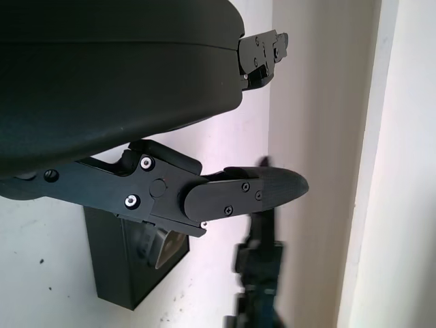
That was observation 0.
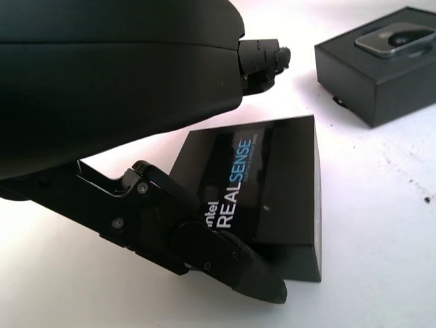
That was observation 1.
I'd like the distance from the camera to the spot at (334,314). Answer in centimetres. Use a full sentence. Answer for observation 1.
The spot at (334,314) lies at roughly 12.3 centimeters from the camera.
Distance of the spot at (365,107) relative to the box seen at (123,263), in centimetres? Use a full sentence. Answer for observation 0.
The spot at (365,107) lies at a distance from the box seen at (123,263) of about 46.7 centimeters.
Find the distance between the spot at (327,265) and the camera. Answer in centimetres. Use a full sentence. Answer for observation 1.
Measured from the camera, the spot at (327,265) is 13.7 centimeters away.
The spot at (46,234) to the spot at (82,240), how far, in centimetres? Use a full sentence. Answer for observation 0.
From the spot at (46,234) to the spot at (82,240) it is 2.6 centimeters.
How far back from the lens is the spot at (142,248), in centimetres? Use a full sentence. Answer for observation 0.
The depth at the spot at (142,248) is 17.6 centimeters.
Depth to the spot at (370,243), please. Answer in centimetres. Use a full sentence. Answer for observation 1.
The distance between the lens and the spot at (370,243) is 13.8 centimeters.
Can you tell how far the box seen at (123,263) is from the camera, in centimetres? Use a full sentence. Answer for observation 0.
The box seen at (123,263) sits 17.0 centimeters from the camera.
